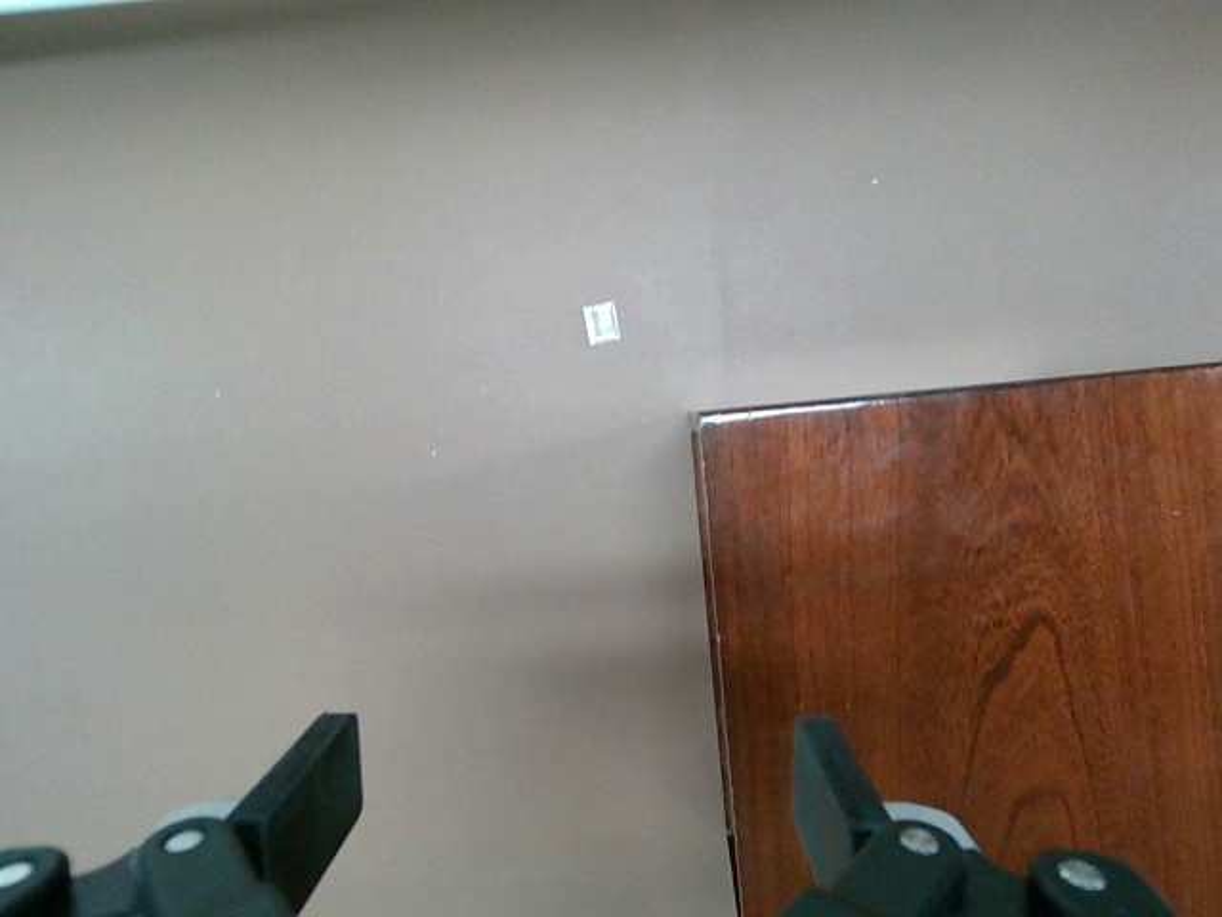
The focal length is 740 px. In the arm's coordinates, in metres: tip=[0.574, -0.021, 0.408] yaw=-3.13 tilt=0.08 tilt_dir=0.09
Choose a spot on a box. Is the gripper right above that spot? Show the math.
Box: pixel (974, 612)
Spot straight below the gripper: (645, 496)
Gap right in the image ≈ 0.169 m
Gap up in the image ≈ -0.031 m
Image right, in the arm's axes = (cos(yaw), sin(yaw)) = (cos(-3.13), sin(-3.13)) = (-1.000, -0.012)
Image up, in the arm's axes = (-sin(yaw), cos(yaw)) = (0.012, -1.000)
Move = gap right * image right + gap up * image up = 0.169 * (-1.000, -0.012) + (-0.031) * (0.012, -1.000) = (-0.169, 0.029) m
Goal = tip + move = (0.574, -0.021) + (-0.169, 0.029) = (0.405, 0.008) m
Length of the move = sqrt((-0.169)^2 + 0.029^2) = 0.171 m
Lined up (within 0.02 m)? 0.171 >= 0.02, so no
